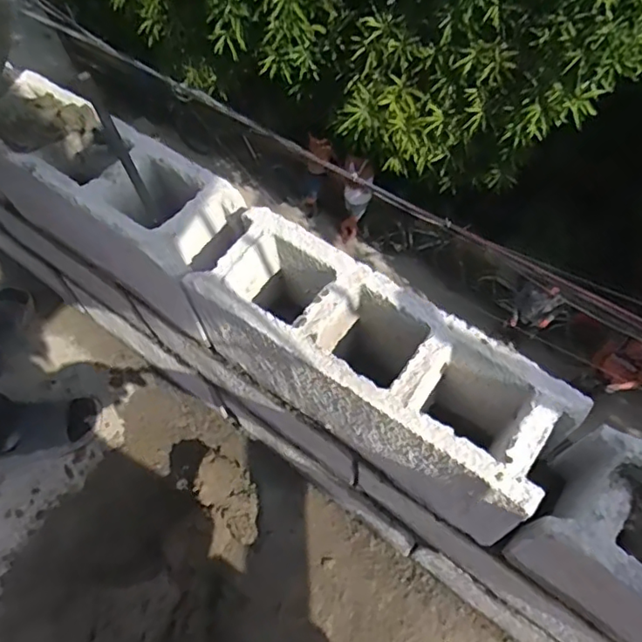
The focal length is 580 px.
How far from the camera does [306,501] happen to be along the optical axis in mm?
1055

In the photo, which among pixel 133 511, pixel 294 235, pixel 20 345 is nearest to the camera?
pixel 294 235

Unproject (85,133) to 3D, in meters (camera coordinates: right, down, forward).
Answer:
(-0.281, -0.225, 0.692)

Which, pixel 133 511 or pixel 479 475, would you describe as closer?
pixel 479 475

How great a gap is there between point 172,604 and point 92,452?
347 mm

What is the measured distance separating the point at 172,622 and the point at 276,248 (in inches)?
26.12

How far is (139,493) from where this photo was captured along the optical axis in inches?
42.65

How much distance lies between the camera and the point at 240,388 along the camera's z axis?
827 millimetres

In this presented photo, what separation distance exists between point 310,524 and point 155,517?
0.280 metres

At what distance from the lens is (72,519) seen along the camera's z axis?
107.8 centimetres

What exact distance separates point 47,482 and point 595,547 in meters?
0.989

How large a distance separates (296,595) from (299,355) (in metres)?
0.634

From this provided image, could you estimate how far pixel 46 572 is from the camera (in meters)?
1.033

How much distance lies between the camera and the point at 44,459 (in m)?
1.119

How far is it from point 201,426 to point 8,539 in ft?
1.306

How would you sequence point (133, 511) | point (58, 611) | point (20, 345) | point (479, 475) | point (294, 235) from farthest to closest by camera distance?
point (20, 345)
point (133, 511)
point (58, 611)
point (294, 235)
point (479, 475)

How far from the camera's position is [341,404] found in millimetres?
571

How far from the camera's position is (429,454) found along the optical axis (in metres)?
0.518

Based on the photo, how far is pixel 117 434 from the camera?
1.142m

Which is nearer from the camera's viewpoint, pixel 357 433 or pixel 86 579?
pixel 357 433

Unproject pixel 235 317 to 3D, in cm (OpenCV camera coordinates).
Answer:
(-8.5, -0.3, 57.9)

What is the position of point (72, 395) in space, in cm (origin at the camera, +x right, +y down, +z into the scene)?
(-49.6, 14.9, 115.5)

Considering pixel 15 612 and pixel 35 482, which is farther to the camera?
pixel 35 482
